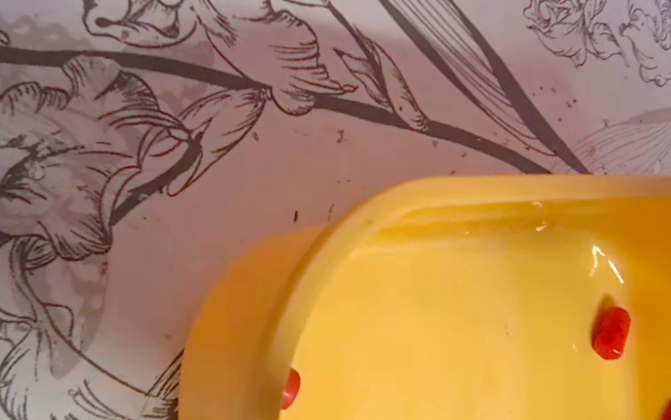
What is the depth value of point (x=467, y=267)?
approx. 20.9 centimeters
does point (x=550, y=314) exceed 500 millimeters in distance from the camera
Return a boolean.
false
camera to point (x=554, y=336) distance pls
approx. 23.8 centimeters
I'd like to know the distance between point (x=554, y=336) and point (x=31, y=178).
approx. 19.7 centimeters
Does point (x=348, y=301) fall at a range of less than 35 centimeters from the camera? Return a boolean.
true
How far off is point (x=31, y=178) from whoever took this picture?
approx. 13.6 centimeters
